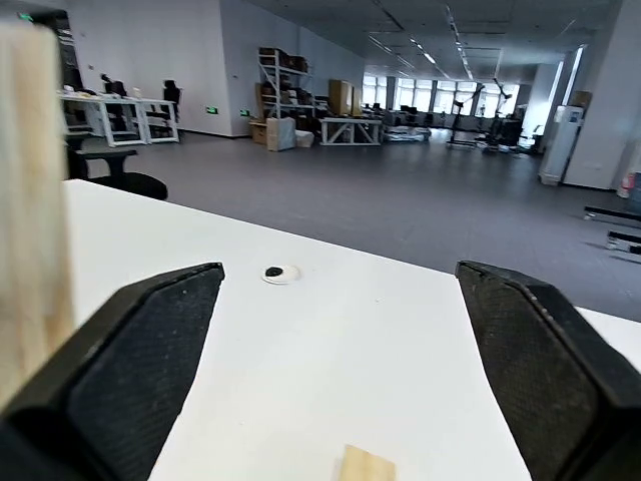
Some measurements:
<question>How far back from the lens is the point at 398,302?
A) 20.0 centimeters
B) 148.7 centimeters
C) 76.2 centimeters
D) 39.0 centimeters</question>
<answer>D)</answer>
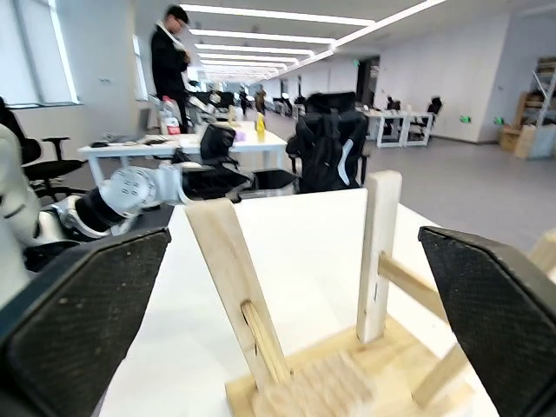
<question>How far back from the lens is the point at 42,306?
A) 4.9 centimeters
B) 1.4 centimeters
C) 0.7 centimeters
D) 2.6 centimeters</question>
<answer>A)</answer>
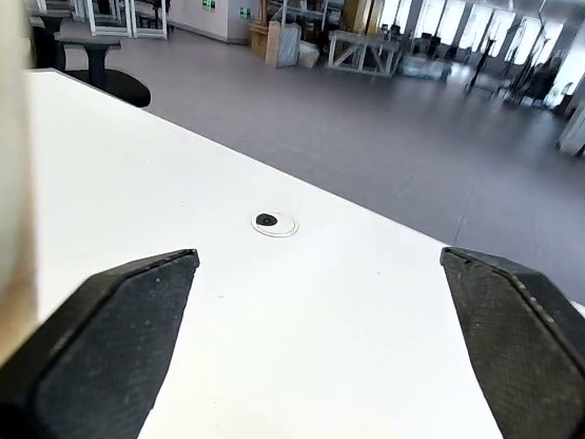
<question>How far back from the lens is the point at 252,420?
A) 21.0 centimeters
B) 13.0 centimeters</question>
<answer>A)</answer>
